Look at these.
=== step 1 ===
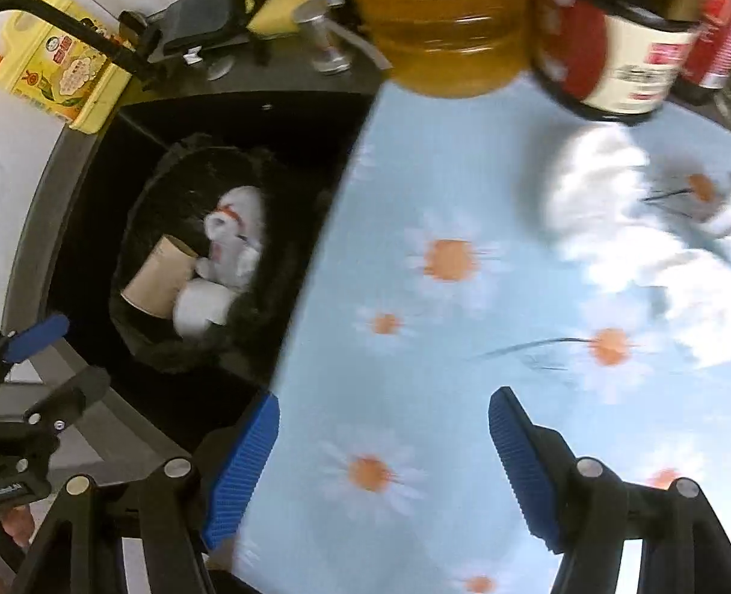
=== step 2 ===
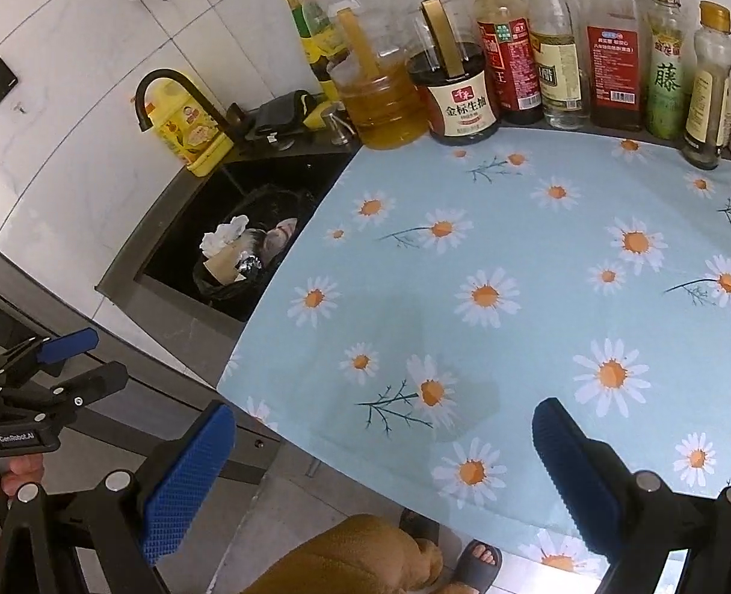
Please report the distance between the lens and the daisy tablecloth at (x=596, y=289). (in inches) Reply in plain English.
The estimated depth of the daisy tablecloth at (x=596, y=289) from the camera is 11 inches.
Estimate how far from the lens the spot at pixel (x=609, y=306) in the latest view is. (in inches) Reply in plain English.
The spot at pixel (x=609, y=306) in the latest view sits 10 inches from the camera.
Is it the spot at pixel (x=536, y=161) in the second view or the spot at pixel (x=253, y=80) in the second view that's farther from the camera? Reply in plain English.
Of the spot at pixel (x=536, y=161) in the second view and the spot at pixel (x=253, y=80) in the second view, the one with the larger depth is the spot at pixel (x=253, y=80) in the second view.
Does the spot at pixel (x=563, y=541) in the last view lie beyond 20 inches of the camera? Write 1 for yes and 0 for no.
0
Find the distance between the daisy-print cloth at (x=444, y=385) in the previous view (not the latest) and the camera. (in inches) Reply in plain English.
The camera depth at the daisy-print cloth at (x=444, y=385) in the previous view (not the latest) is 8 inches.
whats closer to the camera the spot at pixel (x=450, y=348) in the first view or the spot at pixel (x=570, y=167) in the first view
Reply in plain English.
Comparing the spot at pixel (x=450, y=348) in the first view and the spot at pixel (x=570, y=167) in the first view, the smaller distance from the camera belongs to the spot at pixel (x=570, y=167) in the first view.
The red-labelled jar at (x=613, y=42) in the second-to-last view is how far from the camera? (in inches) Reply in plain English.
The red-labelled jar at (x=613, y=42) in the second-to-last view is at a depth of 5 inches.
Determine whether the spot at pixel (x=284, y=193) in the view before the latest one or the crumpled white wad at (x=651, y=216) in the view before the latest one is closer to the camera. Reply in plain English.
Between the spot at pixel (x=284, y=193) in the view before the latest one and the crumpled white wad at (x=651, y=216) in the view before the latest one, the lens is nearest to the crumpled white wad at (x=651, y=216) in the view before the latest one.
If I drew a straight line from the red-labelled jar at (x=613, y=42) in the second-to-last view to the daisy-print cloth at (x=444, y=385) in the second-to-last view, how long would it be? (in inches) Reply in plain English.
A string stretched from the red-labelled jar at (x=613, y=42) in the second-to-last view to the daisy-print cloth at (x=444, y=385) in the second-to-last view would measure 8 inches.
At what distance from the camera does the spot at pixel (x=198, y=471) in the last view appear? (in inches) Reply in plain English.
The z-distance from the camera to the spot at pixel (x=198, y=471) in the last view is 3 inches.
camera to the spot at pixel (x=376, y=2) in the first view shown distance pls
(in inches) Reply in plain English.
Seen from the camera, the spot at pixel (x=376, y=2) in the first view shown lies at a depth of 6 inches.
